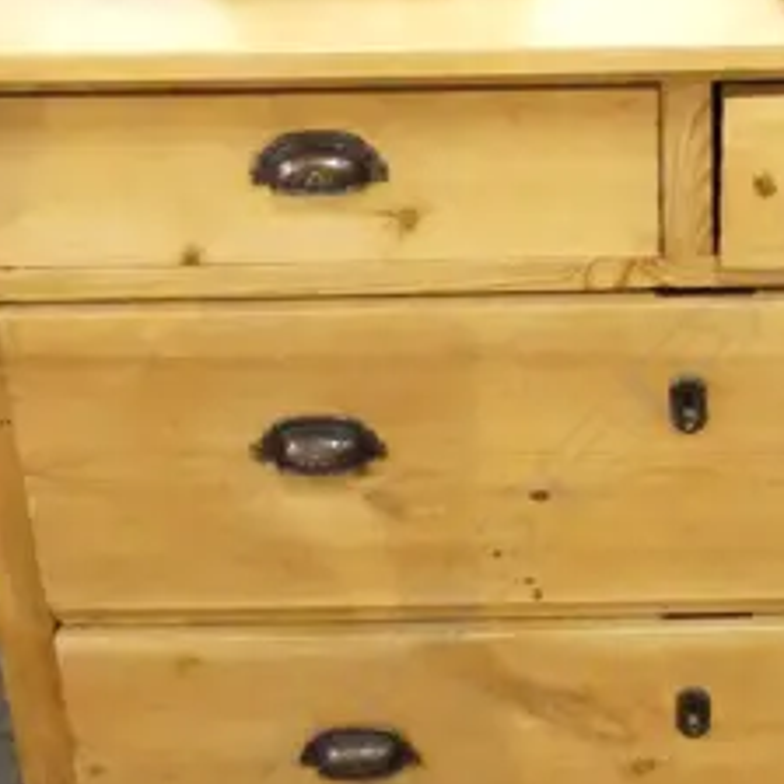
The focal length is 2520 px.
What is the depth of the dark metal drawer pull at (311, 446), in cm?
168.1
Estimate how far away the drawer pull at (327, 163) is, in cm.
158.3
